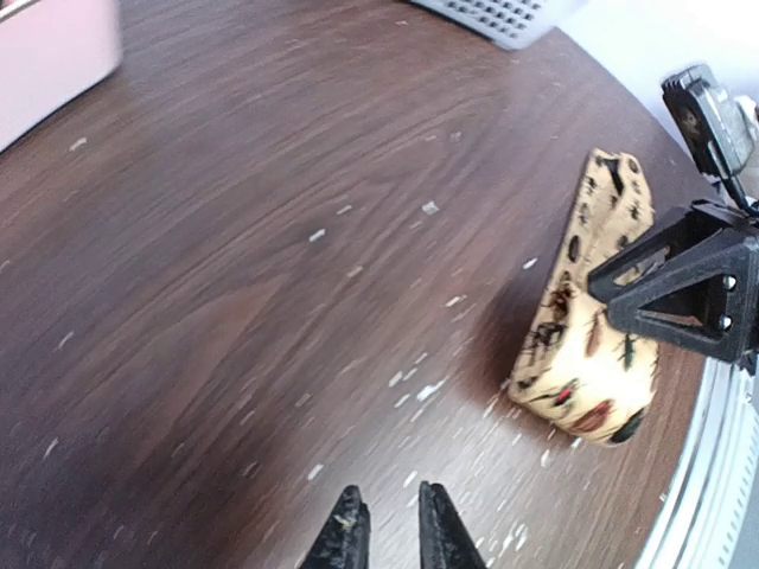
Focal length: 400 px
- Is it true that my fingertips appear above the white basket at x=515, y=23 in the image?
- No.
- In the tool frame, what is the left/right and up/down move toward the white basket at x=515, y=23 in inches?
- Translate 4.1 in right and 7.3 in up.
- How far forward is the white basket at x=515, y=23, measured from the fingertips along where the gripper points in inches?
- It's 11.8 in.
